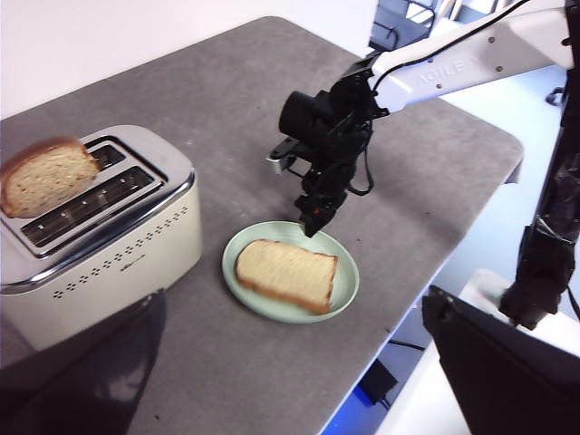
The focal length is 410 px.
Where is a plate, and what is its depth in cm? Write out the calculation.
Pixel: (283, 231)
Endpoints: (224, 251), (355, 294)
Apparent span = √((355 - 224)² + (294 - 251)²) = 138 px
Actual span ≈ 20.4 cm
Distance = focal length · actual span / apparent span = 410 · 20.4 / 138 = 60.6 cm
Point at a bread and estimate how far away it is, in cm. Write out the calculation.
Pixel: (283, 271)
Endpoints: (236, 260), (332, 286)
Apparent span = √((332 - 236)² + (286 - 260)²) = 99 px
Actual span ≈ 14.4 cm
Distance = focal length · actual span / apparent span = 410 · 14.4 / 99 = 59.6 cm
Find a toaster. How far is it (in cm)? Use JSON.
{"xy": [121, 240], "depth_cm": 43.8}
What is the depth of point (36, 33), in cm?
75.1
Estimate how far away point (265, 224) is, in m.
0.66
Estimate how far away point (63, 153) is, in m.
0.45
